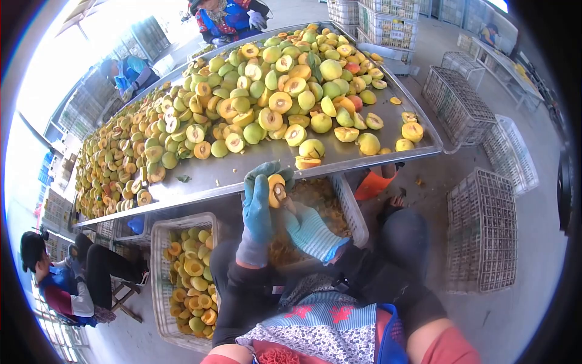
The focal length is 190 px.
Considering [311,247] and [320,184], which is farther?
[320,184]

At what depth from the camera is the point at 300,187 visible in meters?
0.824

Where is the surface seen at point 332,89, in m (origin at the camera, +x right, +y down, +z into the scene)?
(0.124, -0.282, 0.466)

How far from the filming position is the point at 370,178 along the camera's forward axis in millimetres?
608

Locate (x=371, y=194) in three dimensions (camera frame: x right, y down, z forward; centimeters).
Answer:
(34.0, 2.4, 71.6)

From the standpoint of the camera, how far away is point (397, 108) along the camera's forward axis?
0.494 m

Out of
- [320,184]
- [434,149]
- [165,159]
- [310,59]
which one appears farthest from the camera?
[320,184]

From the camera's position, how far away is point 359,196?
74.1 centimetres

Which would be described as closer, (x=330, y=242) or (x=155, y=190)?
(x=330, y=242)

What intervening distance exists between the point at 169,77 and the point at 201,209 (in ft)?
3.418

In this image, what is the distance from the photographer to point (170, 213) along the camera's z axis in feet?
2.942

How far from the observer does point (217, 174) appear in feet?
1.663

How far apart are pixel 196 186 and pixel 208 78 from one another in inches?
14.65

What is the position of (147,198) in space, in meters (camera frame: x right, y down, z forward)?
(-0.492, 0.033, 0.511)

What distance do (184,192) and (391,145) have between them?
0.652 metres

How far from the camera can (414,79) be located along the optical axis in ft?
3.359

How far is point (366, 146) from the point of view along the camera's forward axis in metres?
0.427

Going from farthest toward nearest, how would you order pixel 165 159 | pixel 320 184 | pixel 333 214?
1. pixel 320 184
2. pixel 333 214
3. pixel 165 159

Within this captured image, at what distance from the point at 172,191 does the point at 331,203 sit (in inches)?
23.22

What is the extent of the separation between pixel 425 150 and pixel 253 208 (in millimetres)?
419

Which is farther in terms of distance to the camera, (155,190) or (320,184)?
(320,184)

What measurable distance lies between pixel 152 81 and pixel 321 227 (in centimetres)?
197.4

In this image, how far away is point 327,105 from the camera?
44.1 centimetres
